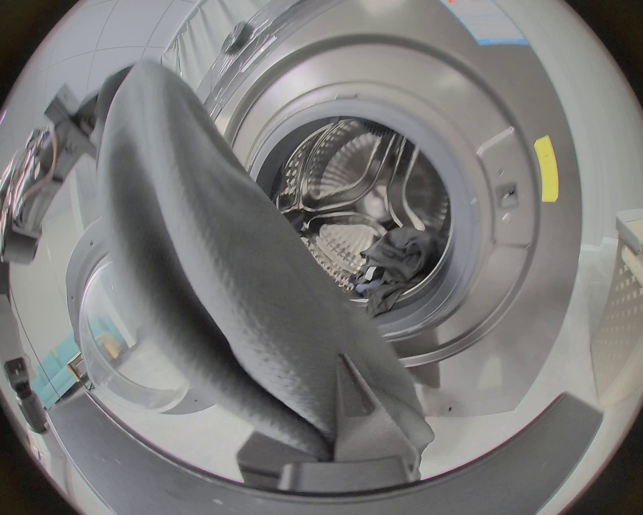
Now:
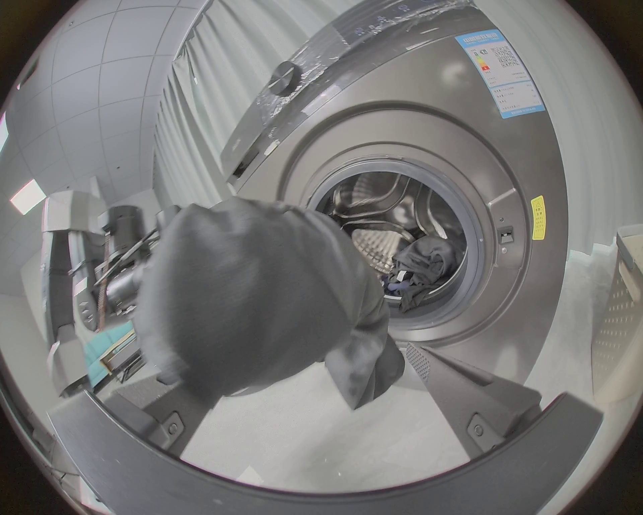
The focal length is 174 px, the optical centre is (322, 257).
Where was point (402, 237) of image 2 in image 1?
[375, 234]
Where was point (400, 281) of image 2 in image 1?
[369, 280]
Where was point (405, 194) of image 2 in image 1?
[377, 179]
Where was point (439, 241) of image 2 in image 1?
[416, 232]
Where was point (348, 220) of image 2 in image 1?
[315, 214]
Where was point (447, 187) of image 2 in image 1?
[421, 127]
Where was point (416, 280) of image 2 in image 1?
[388, 277]
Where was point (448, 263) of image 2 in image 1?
[427, 254]
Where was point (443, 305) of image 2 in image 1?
[423, 305]
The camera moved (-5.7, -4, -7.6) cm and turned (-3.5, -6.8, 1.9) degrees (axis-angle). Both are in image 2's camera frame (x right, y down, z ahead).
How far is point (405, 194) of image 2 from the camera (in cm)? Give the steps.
Match in image 1: (377, 179)
Lens distortion: too large to triangulate
Depth by eye ≈ 45.6 cm
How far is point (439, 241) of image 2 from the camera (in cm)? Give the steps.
Match in image 1: (416, 232)
Lens distortion: too large to triangulate
Depth by eye ≈ 34.1 cm
